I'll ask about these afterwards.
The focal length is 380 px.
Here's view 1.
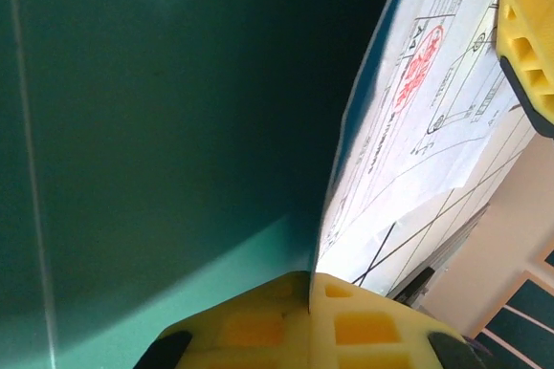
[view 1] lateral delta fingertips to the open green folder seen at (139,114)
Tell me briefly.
Just about 2.6 centimetres to the left.
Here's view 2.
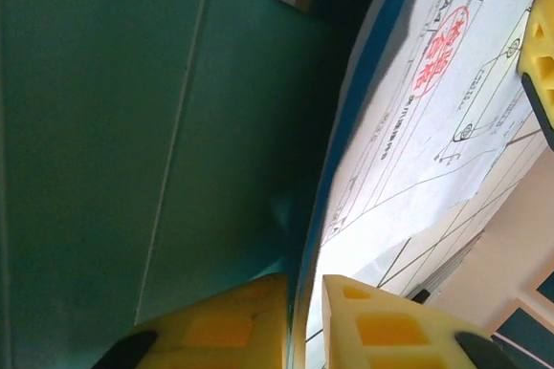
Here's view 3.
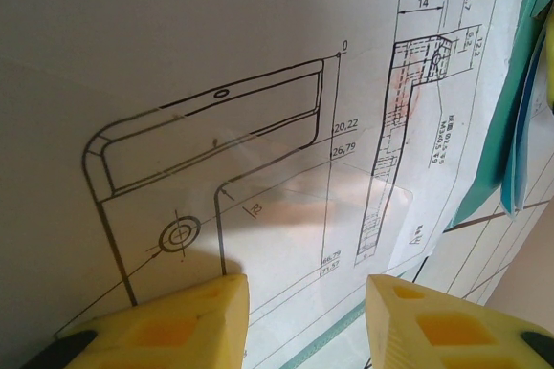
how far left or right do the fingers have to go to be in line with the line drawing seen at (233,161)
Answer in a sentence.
That's 1.4 centimetres to the left.
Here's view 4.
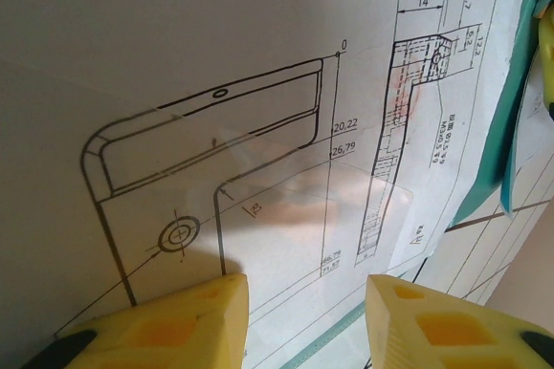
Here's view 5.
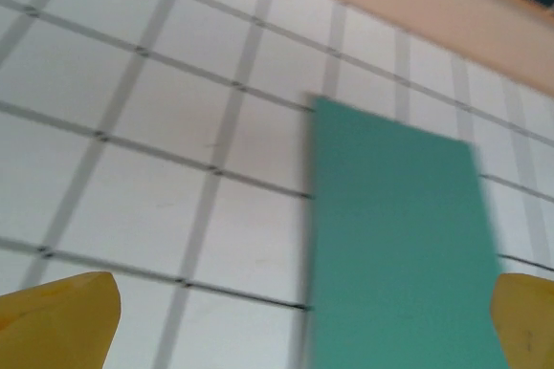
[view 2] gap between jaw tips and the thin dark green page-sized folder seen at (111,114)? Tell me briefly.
About 6.7 centimetres straight-line.
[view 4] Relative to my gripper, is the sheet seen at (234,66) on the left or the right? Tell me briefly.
Hmm, left.
